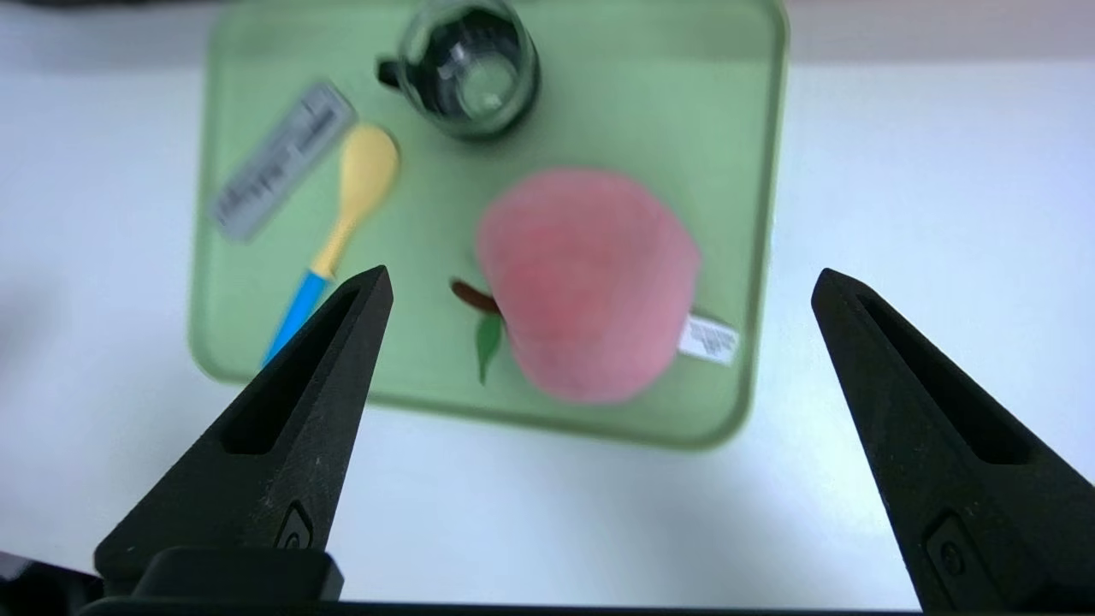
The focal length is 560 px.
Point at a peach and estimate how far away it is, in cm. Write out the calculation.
Position in the image: (590, 282)
Edge pixels: (558, 169), (637, 393)
Apparent size = √((637 − 558)² + (393 − 169)²) = 238 px
Real size ≈ 11.8 cm
Depth = focal length × real size ÷ apparent size = 560 × 11.8 ÷ 238 = 27.8 cm
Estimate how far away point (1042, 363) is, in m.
0.286
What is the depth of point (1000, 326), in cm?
29.0
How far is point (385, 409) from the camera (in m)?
0.369
